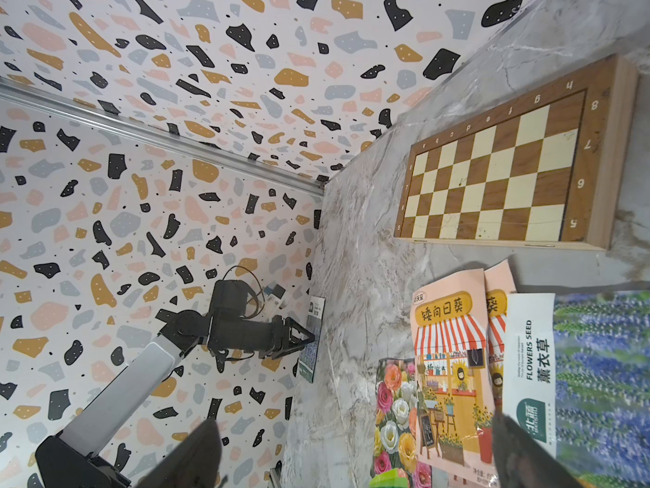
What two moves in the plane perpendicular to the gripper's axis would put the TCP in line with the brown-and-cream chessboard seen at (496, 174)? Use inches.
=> 4.8 in right, 1.0 in up
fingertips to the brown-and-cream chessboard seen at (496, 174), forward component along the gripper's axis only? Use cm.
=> 21.6 cm
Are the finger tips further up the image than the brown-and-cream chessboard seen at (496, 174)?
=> no
